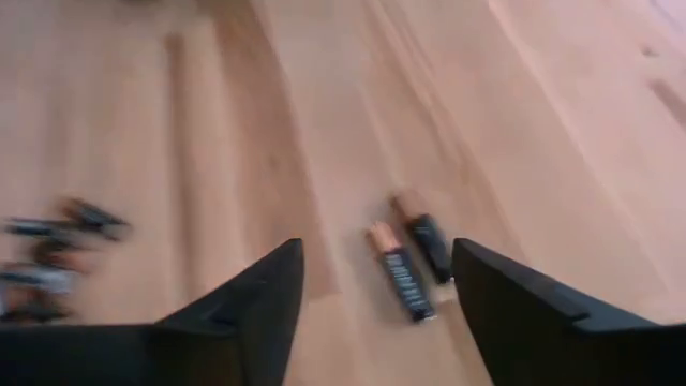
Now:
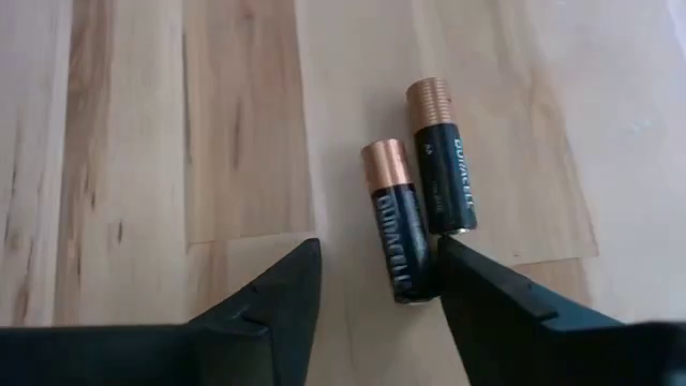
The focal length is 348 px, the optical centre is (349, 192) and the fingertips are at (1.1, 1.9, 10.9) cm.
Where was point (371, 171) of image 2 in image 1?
[374, 242]
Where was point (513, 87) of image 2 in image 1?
[451, 173]
